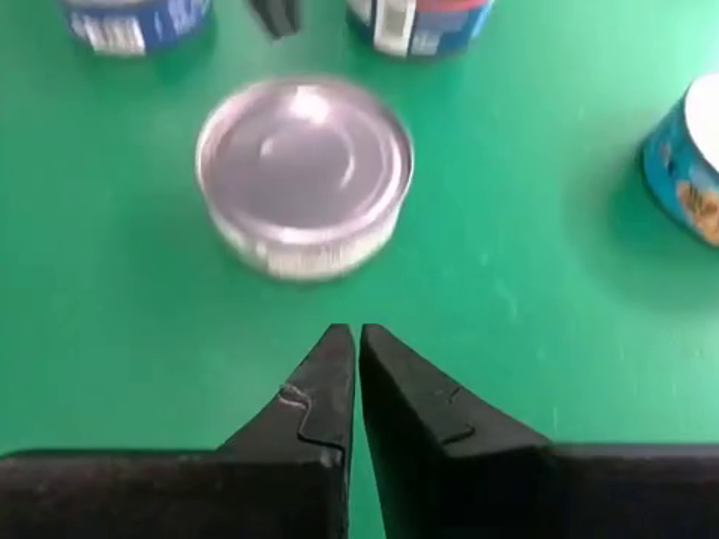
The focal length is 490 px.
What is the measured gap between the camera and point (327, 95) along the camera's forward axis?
0.193 m

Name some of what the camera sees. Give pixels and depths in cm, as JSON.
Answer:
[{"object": "silvery can", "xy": [307, 171], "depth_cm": 18.1}]

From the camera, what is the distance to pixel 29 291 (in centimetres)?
18.9

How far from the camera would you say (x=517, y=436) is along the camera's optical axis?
6.3 centimetres

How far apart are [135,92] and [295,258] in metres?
0.144

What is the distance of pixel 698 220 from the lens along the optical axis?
0.221 metres

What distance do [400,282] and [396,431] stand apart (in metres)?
0.130

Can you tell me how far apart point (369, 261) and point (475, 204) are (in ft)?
0.193

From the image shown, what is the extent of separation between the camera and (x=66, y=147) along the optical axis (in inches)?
8.84

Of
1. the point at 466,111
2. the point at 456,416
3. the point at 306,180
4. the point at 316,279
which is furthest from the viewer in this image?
the point at 466,111

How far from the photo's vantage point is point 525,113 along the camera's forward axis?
25.9 cm

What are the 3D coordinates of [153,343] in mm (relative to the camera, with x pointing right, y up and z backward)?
(-81, -29, -184)

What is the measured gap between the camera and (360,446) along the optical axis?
175 mm

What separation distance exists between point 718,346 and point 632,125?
0.119 m

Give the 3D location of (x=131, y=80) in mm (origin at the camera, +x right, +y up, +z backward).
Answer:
(-122, 101, -249)

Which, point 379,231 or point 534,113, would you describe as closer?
point 379,231

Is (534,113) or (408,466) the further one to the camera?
(534,113)

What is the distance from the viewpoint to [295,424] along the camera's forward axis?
63 mm
